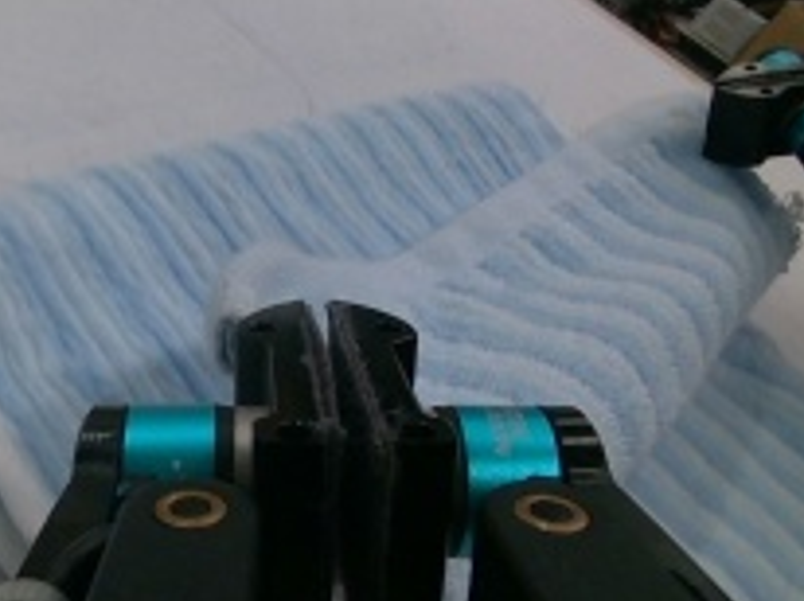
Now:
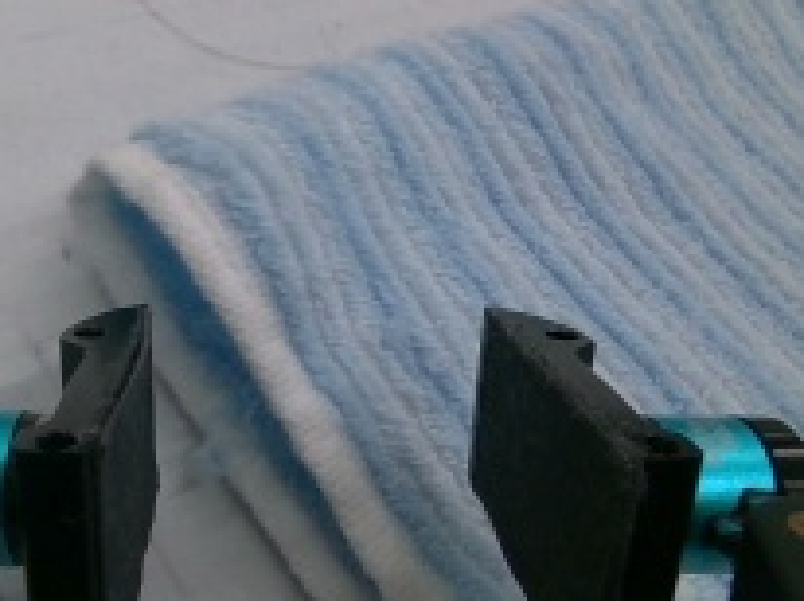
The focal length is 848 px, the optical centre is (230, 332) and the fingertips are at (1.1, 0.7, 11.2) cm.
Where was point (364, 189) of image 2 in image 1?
[57, 265]
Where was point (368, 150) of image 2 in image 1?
[62, 237]
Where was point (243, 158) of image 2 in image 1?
out of view
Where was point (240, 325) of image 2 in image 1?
out of view
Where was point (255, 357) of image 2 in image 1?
out of view
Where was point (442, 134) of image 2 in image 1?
[131, 227]
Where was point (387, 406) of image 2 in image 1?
[63, 423]
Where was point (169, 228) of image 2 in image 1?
out of view
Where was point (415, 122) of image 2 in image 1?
[106, 218]
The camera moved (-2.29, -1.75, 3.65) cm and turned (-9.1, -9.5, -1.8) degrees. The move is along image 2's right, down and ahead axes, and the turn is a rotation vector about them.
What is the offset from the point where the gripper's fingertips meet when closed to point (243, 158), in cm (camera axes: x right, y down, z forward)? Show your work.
In image 1: out of view, so can't triangulate
Depth by eye: about 13.1 cm
Right of the camera = (x - centre x) * depth / focal length = (243 - 230) * 13.1 / 848 = 0.2 cm
Down from the camera = (y - centre y) * depth / focal length = (158 - 332) * 13.1 / 848 = -2.7 cm
From the fingertips = (right, down, depth) - fingertips = (0.2, -2.7, 13.1) - (1.1, 0.7, 11.2) = (-0.9, -3.4, 1.9) cm
Between the fingers? no
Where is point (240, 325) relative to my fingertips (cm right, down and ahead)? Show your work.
In image 1: out of view, so can't triangulate
Depth by eye: about 11.9 cm
Right of the camera = (x - centre x) * depth / focal length = (240 - 230) * 11.9 / 848 = 0.1 cm
Down from the camera = (y - centre y) * depth / focal length = (325 - 332) * 11.9 / 848 = -0.1 cm
From the fingertips = (right, down, depth) - fingertips = (0.1, -0.1, 11.9) - (1.1, 0.7, 11.2) = (-1.0, -0.8, 0.7) cm
Between the fingers? maybe
